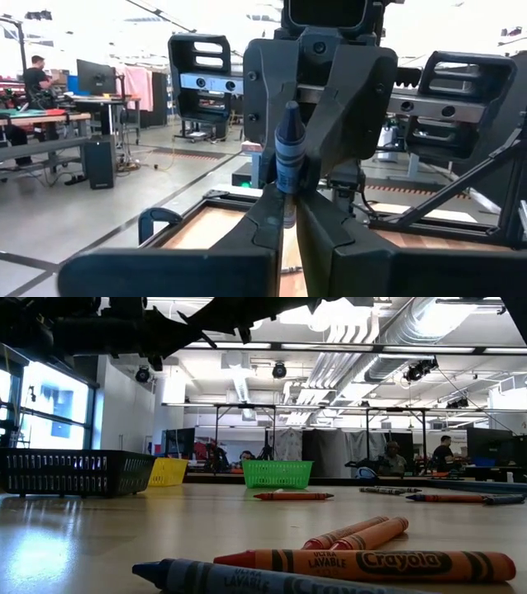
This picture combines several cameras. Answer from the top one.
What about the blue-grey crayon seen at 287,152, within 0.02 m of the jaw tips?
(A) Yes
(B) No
(B)
